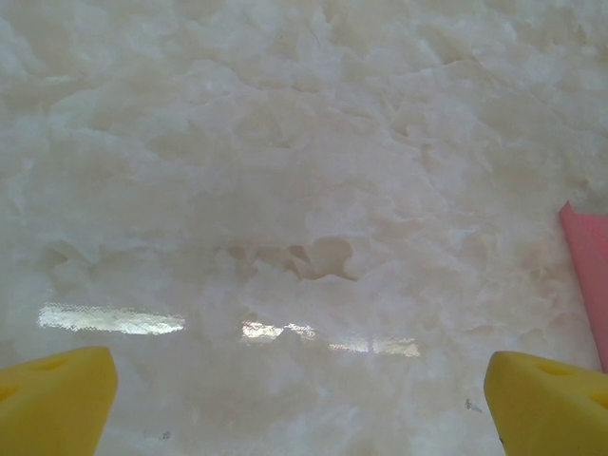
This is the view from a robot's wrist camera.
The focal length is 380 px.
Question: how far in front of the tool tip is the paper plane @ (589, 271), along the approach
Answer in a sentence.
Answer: Ignoring sideways offset, the paper plane @ (589, 271) is ahead of the fingertips along the gripper's axis by 0.149 m.

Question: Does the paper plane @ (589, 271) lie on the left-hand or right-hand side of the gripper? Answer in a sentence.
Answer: For alignment with the paper plane @ (589, 271), the direction of travel is right.

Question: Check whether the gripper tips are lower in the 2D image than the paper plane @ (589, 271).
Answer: Yes.

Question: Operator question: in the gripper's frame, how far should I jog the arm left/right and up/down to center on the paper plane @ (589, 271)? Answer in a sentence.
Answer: To line the gripper up with the paper plane @ (589, 271) in its own frame, it should move 0.199 m to the right and 0.065 m down.

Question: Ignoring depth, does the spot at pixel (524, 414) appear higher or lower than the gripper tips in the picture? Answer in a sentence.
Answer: In the picture, the spot at pixel (524, 414) appears lower than the gripper tips.

